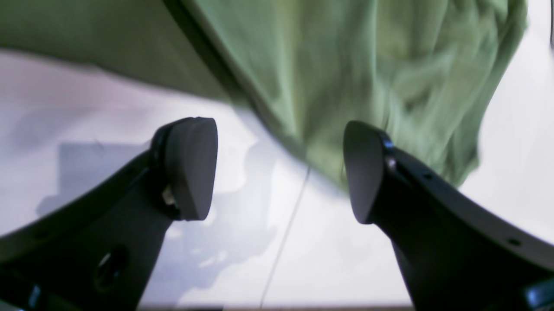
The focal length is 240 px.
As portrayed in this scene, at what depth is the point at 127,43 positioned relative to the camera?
0.130 m

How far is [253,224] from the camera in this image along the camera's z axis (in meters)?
0.196

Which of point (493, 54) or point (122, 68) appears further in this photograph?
point (493, 54)

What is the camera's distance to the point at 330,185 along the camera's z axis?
0.220 m

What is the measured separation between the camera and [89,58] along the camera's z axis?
125mm

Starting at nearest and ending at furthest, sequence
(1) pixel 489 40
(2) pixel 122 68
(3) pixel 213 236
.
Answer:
(2) pixel 122 68, (3) pixel 213 236, (1) pixel 489 40

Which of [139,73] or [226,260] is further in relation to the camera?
[226,260]

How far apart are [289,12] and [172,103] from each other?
3.94 inches

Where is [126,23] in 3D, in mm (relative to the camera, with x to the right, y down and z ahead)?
(-81, -72, 127)

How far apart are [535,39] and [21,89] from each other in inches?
20.13

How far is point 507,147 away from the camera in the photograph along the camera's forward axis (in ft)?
1.116

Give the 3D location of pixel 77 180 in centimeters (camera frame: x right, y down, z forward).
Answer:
(-11.6, 1.5, 13.7)

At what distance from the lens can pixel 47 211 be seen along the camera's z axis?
134mm

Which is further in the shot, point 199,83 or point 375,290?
point 375,290

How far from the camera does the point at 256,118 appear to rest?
173 mm

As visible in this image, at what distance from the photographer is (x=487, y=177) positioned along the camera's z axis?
0.336 metres

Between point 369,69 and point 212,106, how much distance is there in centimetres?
12.4

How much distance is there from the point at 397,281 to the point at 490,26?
1.059ft

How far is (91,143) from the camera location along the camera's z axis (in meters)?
0.135

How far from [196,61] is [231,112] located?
3.8 cm

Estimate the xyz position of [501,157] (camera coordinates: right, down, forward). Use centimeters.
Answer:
(32.5, 0.2, 34.0)

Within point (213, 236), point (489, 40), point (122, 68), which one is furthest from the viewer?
point (489, 40)

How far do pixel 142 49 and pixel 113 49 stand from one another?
1.4 centimetres
